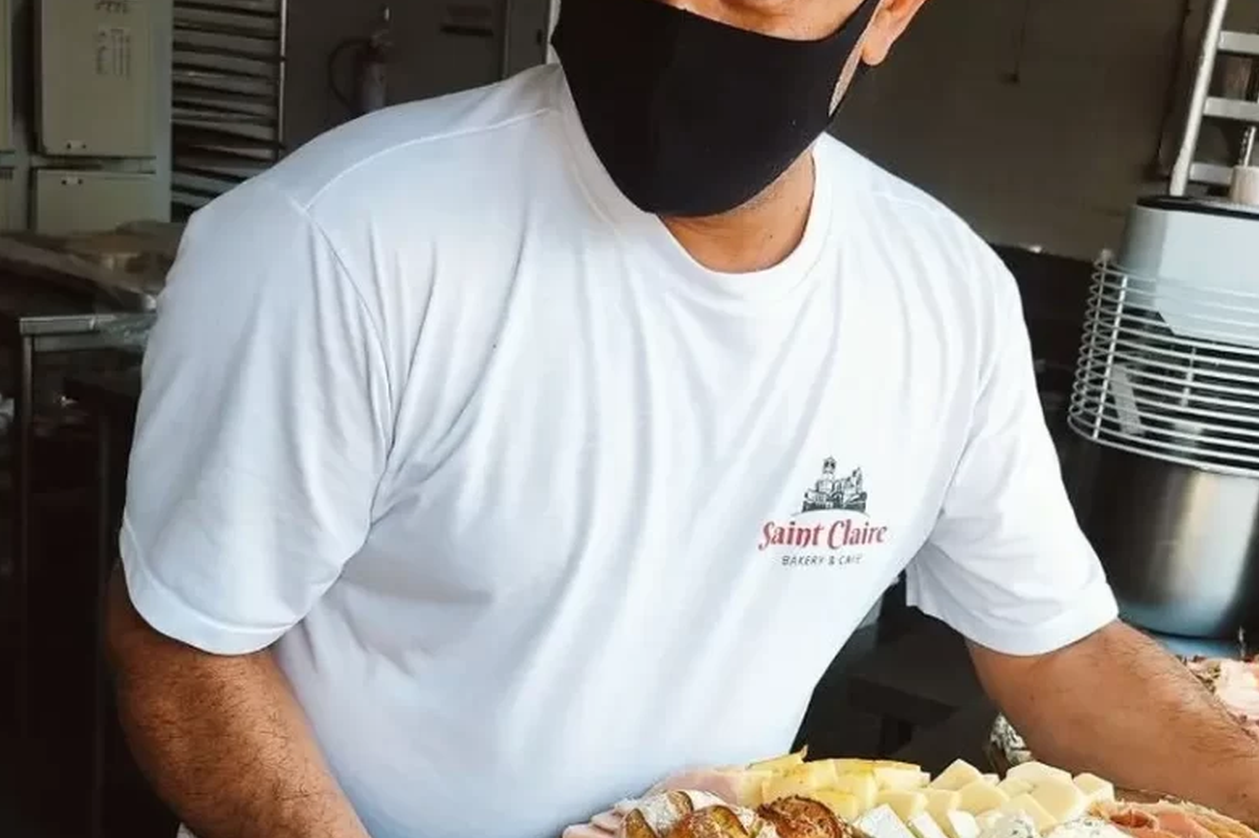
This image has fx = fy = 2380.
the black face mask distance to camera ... 1.096 m.
